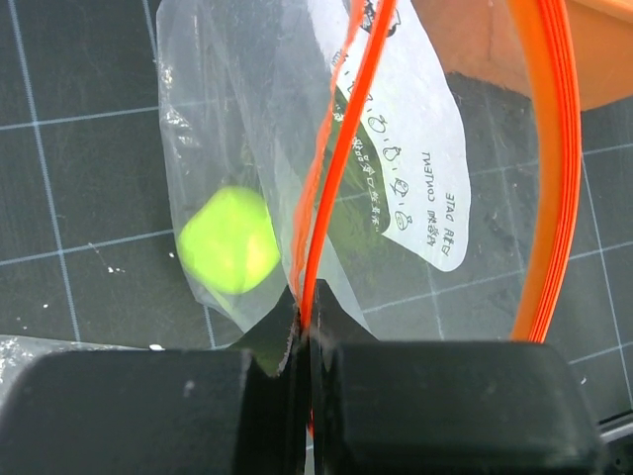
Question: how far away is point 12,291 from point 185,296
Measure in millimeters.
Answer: I'd say 133 mm.

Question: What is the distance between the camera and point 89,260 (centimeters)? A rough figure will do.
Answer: Its depth is about 32 cm.

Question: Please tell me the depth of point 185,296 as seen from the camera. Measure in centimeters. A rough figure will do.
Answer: Approximately 33 cm.

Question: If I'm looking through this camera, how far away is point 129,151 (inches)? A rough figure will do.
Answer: Estimated at 13 in.

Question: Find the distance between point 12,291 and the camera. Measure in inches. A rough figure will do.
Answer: Somewhere near 12 in.

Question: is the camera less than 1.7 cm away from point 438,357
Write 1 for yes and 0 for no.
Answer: 0

